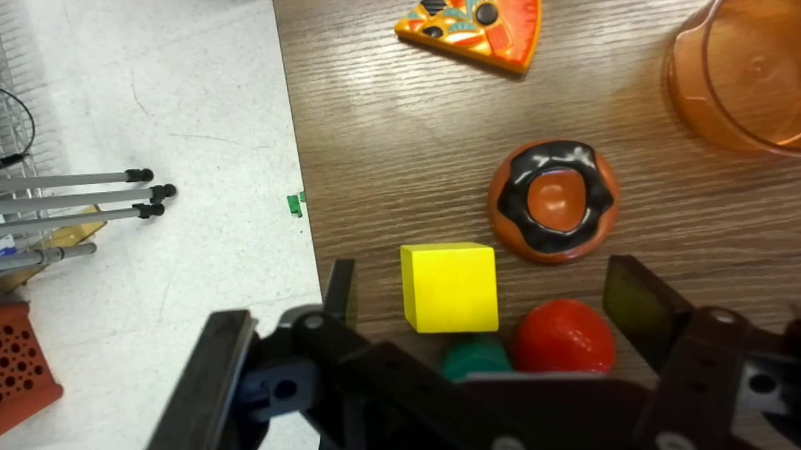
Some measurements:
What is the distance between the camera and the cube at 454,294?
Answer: Around 21.8cm.
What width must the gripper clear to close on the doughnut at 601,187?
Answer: I'd estimate 5.8cm.
